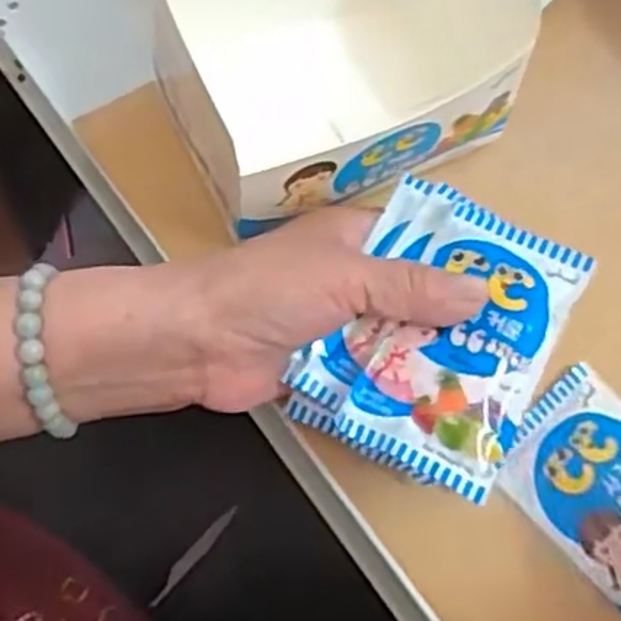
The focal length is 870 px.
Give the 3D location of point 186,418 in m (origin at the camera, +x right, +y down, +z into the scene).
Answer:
(-0.082, 0.070, 0.572)

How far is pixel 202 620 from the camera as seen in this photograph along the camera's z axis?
0.552m

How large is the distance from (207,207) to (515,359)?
0.502 ft

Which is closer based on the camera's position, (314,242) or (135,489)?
(314,242)

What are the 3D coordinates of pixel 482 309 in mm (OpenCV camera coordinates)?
(63, -1, 340)

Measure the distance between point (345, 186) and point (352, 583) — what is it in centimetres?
27.6

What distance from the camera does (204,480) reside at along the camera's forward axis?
1.874 ft

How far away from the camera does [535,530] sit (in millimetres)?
364

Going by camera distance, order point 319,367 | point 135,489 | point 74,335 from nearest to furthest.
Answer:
point 74,335, point 319,367, point 135,489

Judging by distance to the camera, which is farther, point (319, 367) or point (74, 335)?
point (319, 367)

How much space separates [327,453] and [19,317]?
138 millimetres

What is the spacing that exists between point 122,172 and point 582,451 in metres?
0.238

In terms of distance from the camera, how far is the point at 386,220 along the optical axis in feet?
1.190

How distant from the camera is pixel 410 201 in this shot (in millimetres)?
365

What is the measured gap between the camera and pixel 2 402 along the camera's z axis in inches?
12.79

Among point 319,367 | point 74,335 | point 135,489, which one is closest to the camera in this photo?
point 74,335

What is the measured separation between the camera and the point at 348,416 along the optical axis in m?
0.335

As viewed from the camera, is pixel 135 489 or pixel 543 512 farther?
pixel 135 489

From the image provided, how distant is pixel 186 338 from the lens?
0.317 metres

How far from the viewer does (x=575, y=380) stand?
39.4cm

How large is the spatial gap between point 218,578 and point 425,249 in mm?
301

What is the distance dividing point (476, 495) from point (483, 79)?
0.535 feet

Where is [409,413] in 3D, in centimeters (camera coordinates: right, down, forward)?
(3.5, 3.7, 33.5)
